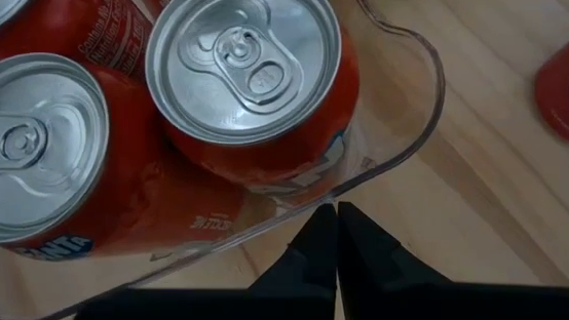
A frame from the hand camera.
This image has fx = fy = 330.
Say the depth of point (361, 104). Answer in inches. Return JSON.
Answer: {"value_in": 8.3}
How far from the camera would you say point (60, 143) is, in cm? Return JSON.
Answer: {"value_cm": 9.0}
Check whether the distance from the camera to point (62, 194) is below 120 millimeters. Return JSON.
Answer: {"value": true}
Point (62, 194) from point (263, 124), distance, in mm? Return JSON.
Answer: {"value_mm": 55}
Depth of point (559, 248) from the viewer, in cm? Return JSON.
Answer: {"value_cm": 17.6}
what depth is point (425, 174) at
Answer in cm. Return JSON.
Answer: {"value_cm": 19.5}
